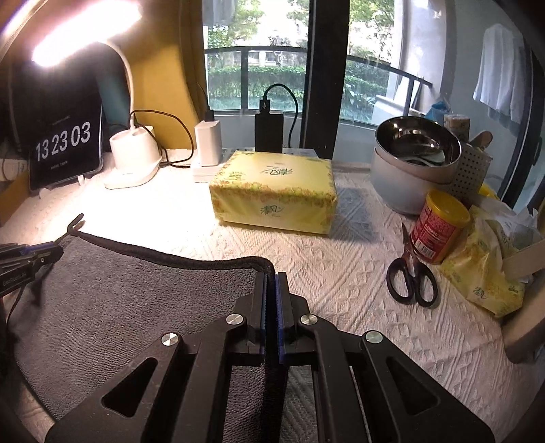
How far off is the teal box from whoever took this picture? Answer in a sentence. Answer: I can't spot any teal box.
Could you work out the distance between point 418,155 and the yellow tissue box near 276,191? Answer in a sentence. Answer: The Euclidean distance from point 418,155 to the yellow tissue box near 276,191 measures 7.5 inches.
